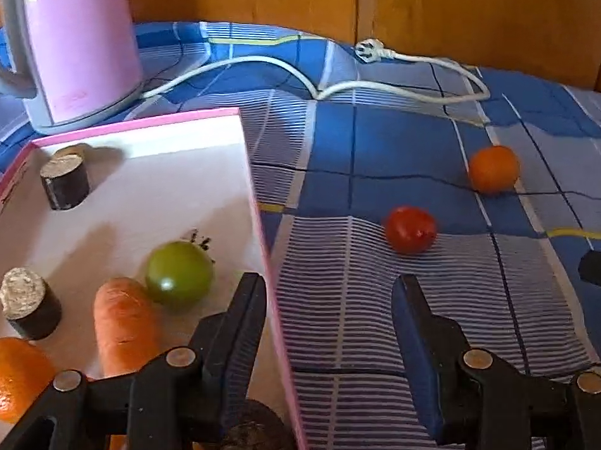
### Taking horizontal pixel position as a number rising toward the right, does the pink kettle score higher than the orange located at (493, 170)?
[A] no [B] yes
[A] no

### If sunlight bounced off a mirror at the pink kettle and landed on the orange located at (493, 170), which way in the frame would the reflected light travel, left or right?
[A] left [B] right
[B] right

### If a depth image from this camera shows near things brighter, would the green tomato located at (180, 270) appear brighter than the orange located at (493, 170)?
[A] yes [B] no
[A] yes

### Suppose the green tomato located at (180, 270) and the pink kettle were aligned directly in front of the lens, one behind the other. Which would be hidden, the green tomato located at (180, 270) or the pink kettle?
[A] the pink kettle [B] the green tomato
[A] the pink kettle

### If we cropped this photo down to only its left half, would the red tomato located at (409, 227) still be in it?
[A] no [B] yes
[A] no

